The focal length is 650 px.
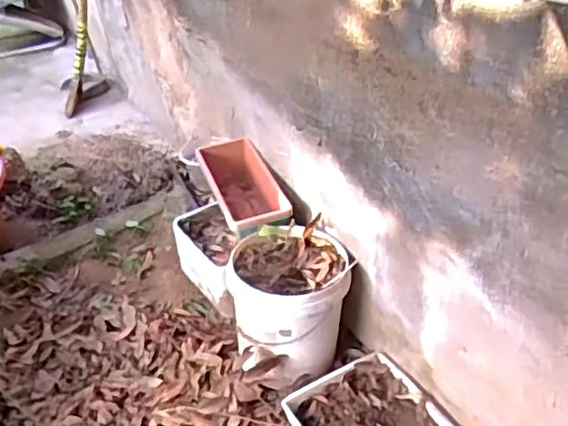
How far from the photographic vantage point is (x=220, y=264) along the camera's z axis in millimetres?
1920

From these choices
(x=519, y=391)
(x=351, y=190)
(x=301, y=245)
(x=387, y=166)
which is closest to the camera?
(x=519, y=391)

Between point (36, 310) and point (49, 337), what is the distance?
185 mm

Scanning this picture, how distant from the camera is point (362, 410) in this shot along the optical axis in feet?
5.105

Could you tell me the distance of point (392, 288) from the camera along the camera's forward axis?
1.598m

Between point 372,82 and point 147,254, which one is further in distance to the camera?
point 147,254

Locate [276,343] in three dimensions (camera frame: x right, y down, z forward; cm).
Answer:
(-1.9, 32.9, 163.9)

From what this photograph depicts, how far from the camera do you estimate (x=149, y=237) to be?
8.172 ft

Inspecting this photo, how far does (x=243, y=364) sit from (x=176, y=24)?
157.9 cm

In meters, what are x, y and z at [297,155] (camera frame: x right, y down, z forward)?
(0.038, -0.160, 1.814)

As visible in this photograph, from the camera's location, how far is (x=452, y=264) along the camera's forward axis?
4.315ft

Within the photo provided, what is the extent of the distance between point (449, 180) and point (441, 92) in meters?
0.165

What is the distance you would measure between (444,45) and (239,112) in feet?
3.985

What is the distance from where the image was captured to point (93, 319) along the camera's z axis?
2.110 m

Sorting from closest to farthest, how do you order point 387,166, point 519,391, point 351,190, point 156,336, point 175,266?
1. point 519,391
2. point 387,166
3. point 351,190
4. point 156,336
5. point 175,266

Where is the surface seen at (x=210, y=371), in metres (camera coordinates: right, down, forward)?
(-0.203, 0.438, 1.808)

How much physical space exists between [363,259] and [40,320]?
112.2 cm

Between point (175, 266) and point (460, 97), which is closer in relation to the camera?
point (460, 97)

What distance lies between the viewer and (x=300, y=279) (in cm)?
170.5

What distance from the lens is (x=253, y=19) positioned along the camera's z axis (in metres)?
1.896

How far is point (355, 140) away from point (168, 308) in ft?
3.048

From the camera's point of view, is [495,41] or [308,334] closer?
[495,41]

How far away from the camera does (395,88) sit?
130.0cm
